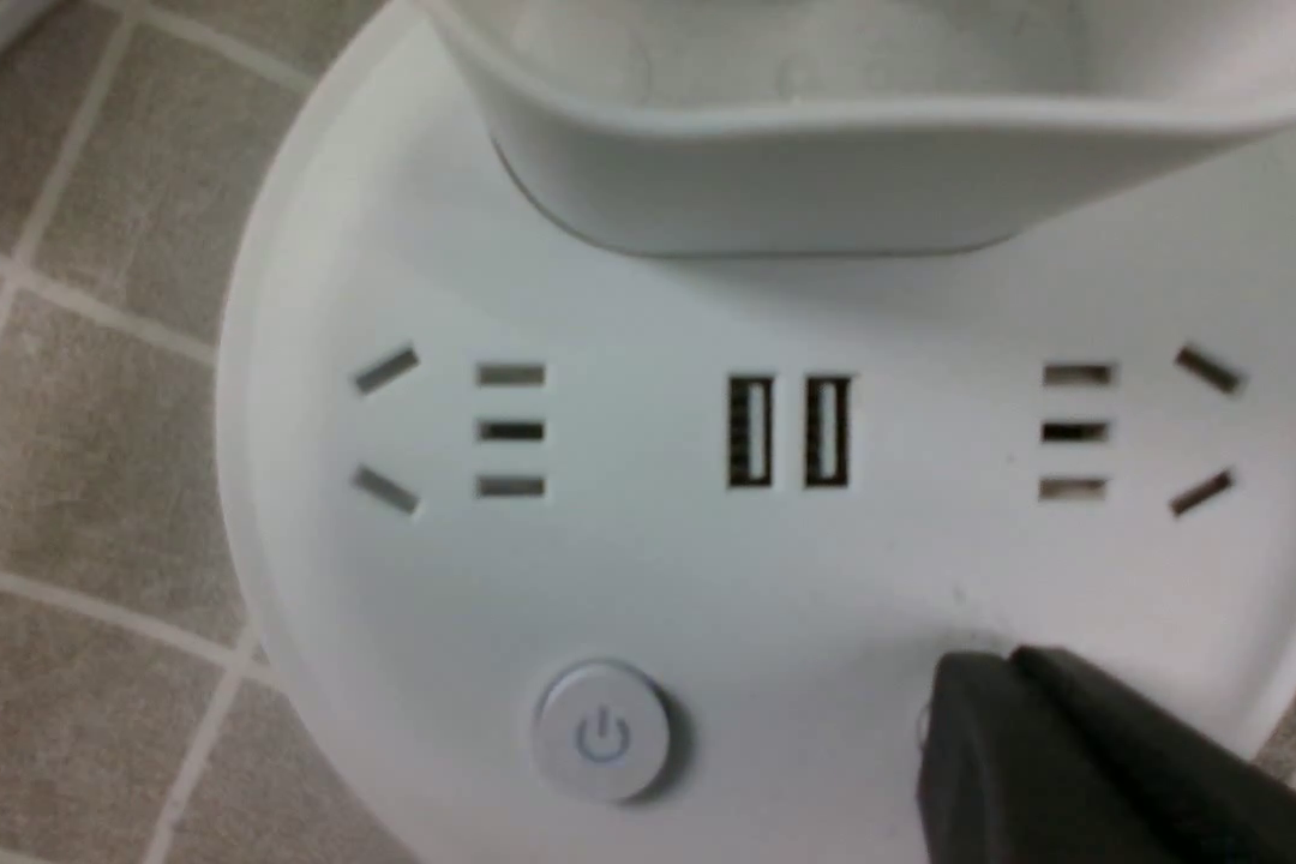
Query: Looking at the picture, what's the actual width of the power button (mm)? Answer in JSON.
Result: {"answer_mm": 15}
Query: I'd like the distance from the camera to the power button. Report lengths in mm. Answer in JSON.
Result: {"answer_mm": 122}
